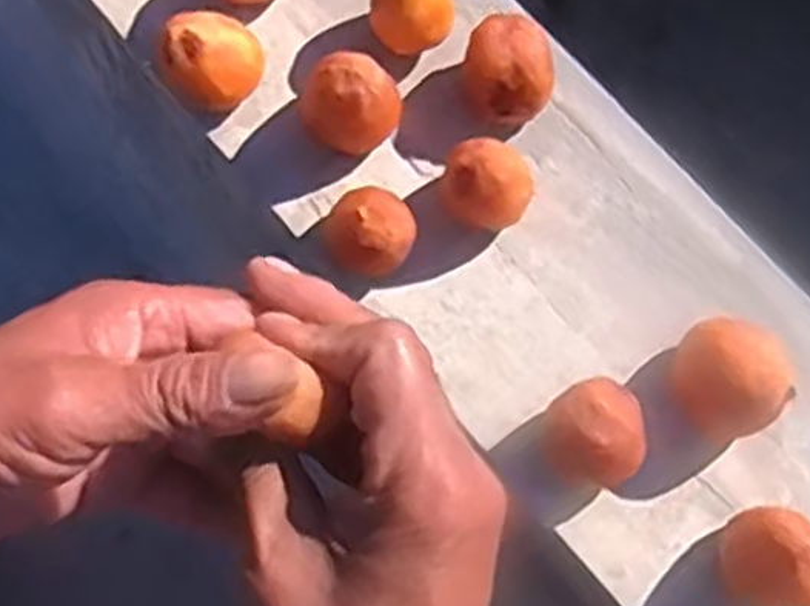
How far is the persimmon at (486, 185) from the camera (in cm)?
55.6
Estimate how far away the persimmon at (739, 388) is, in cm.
52.5
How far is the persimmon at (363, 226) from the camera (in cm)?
54.3
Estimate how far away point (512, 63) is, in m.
0.559
